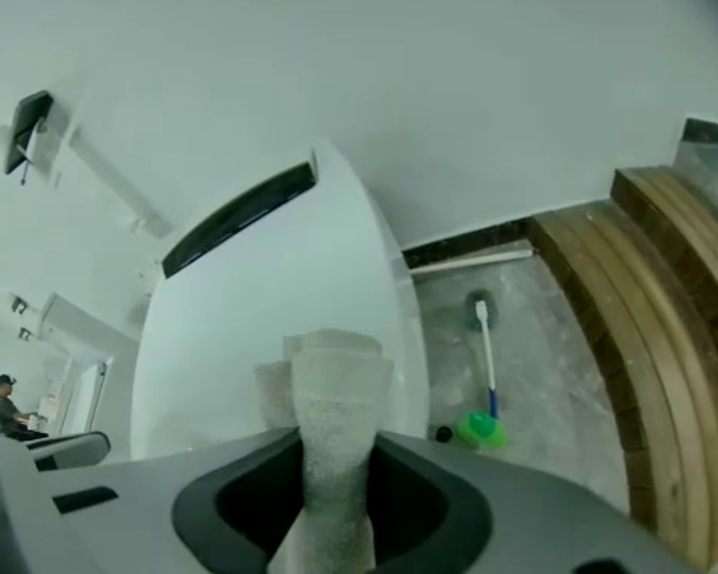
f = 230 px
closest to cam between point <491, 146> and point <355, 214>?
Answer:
point <355, 214>
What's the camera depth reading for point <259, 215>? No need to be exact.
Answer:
around 254 mm
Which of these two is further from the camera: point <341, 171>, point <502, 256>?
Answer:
point <502, 256>
